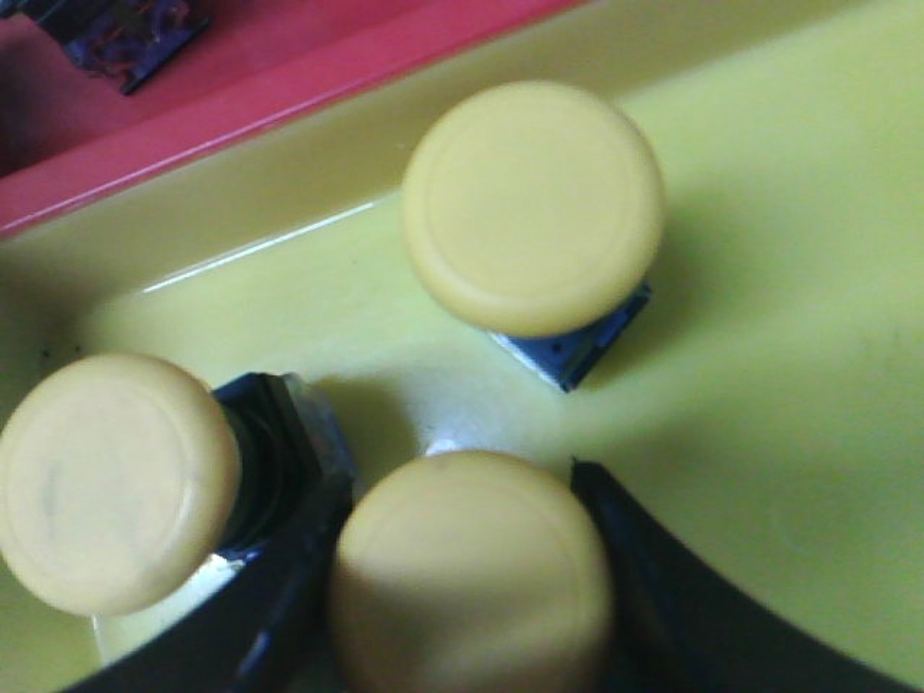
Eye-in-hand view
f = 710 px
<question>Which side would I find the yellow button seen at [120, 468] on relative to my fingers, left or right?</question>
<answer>Left</answer>
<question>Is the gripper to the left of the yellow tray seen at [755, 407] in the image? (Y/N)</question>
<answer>Y</answer>
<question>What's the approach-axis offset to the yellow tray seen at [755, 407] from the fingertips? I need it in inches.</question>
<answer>Approximately 2.0 in</answer>
